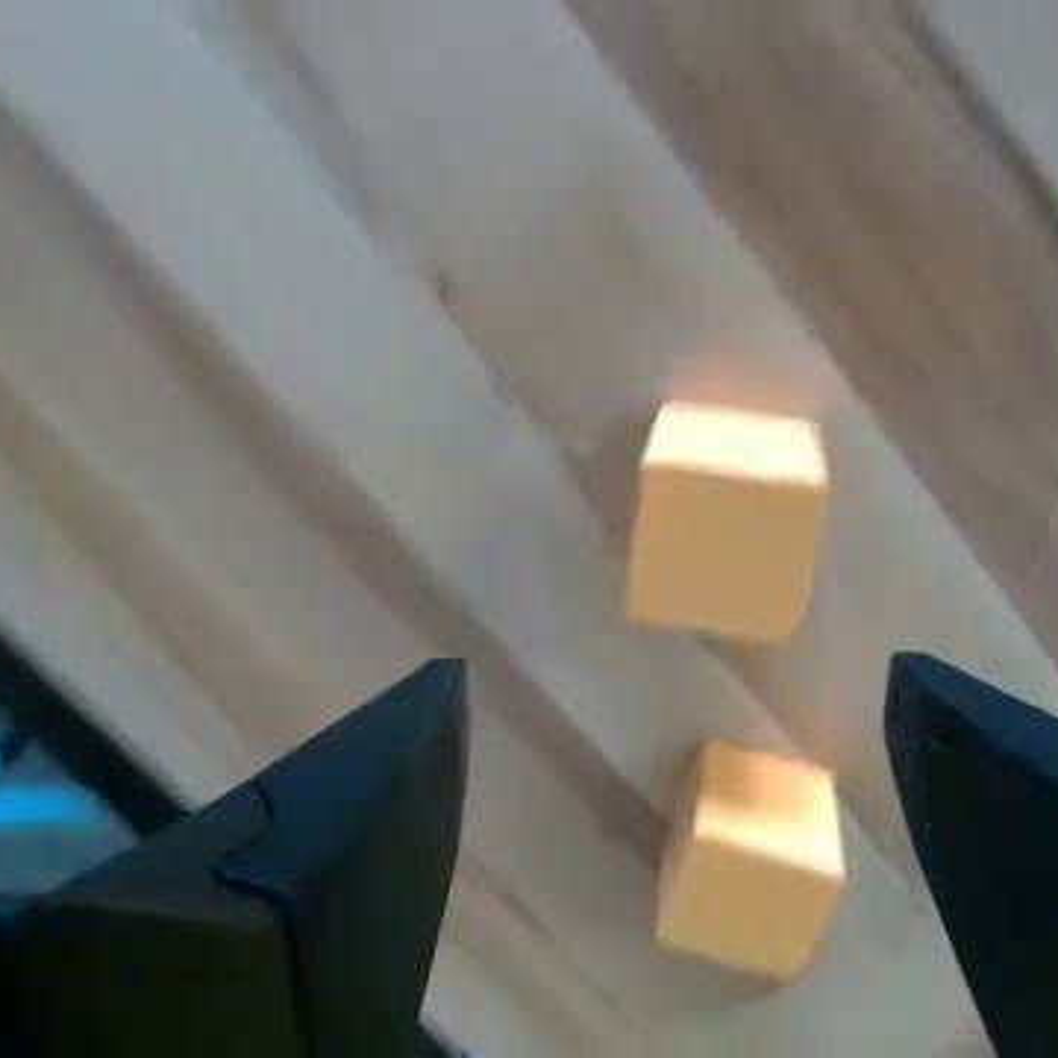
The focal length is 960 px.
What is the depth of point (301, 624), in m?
0.207
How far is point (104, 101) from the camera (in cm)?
16.9
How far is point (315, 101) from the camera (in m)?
0.163
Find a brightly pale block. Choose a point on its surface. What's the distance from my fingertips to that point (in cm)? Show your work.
Where the fingertips would meet: at (691, 696), depth ≈ 10.9 cm
Brightly pale block: at (750, 886), depth ≈ 17.8 cm
Ahead = object depth − fingertip depth = 17.8 − 10.9 = 6.9 cm
Right of the fingertips ≈ 1.8 cm
Down from the fingertips ≈ 4.7 cm
Total distance = √(ahead² + right² + down²) = √(6.9² + 1.8² + 4.7²) = 8.5 cm
